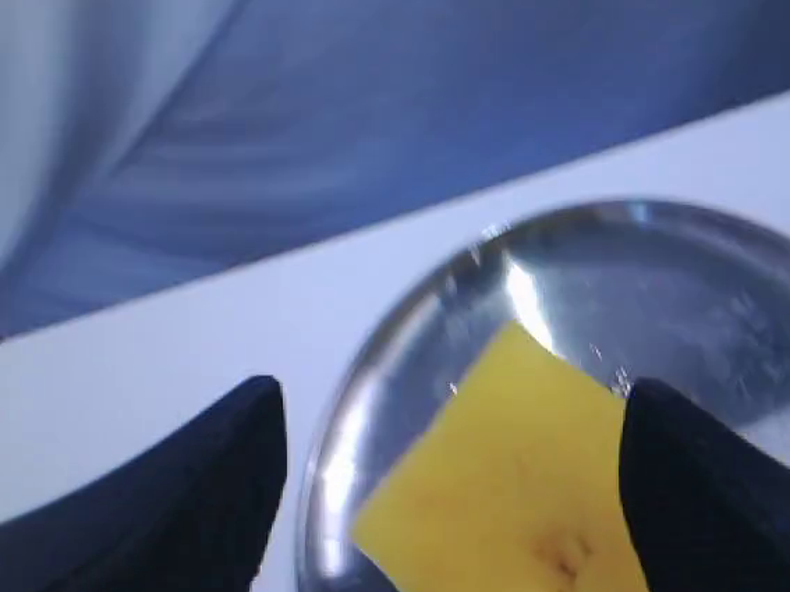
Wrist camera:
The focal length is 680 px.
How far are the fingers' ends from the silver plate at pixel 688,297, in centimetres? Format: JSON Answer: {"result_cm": 21.2}
